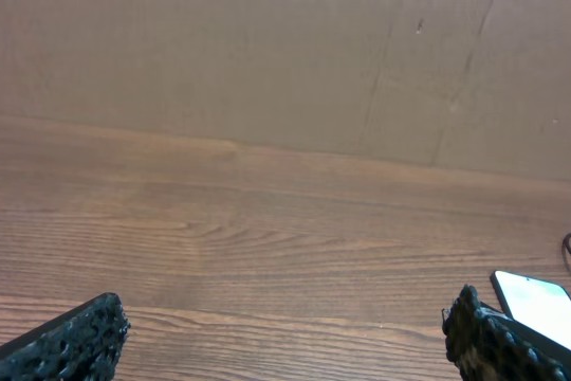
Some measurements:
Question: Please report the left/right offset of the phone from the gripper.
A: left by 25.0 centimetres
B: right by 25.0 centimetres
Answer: B

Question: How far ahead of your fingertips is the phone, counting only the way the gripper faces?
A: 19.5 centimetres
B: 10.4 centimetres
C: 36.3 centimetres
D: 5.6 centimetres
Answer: A

